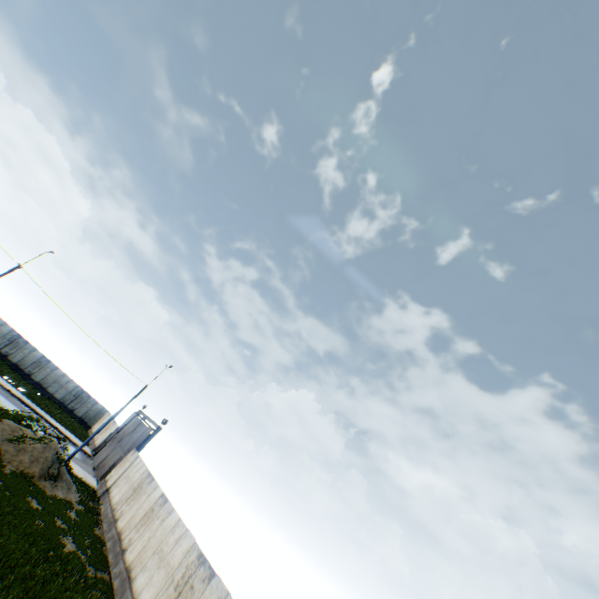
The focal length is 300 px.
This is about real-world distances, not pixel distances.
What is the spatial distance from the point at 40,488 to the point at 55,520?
9.67ft

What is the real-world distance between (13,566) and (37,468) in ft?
31.8

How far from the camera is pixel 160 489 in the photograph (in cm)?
1872

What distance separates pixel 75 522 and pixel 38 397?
87.4 ft

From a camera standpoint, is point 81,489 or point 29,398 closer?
point 81,489

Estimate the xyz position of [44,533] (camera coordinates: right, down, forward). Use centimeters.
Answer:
(-1174, 1075, 1379)

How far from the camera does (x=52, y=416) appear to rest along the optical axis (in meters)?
33.5

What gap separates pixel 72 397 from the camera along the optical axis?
42.8 metres

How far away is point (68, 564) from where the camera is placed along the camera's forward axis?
12688 millimetres

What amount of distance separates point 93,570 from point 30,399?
27.2 meters

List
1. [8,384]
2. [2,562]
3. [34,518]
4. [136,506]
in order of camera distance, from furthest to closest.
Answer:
[8,384] → [136,506] → [34,518] → [2,562]

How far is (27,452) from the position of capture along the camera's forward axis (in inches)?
708

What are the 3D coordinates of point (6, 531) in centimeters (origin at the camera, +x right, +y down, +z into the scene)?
(-1123, 886, 1146)

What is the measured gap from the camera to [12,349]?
39844 mm

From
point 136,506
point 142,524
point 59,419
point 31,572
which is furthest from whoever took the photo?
point 59,419

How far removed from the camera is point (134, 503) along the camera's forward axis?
19.2 m

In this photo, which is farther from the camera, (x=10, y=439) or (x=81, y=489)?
(x=81, y=489)

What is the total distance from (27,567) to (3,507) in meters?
3.52

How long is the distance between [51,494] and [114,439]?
55.3 ft

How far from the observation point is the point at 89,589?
13.0 meters

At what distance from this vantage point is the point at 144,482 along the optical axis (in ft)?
67.7

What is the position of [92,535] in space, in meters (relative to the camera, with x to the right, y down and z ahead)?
(-11.66, 13.29, 16.84)

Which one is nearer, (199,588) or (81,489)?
(199,588)
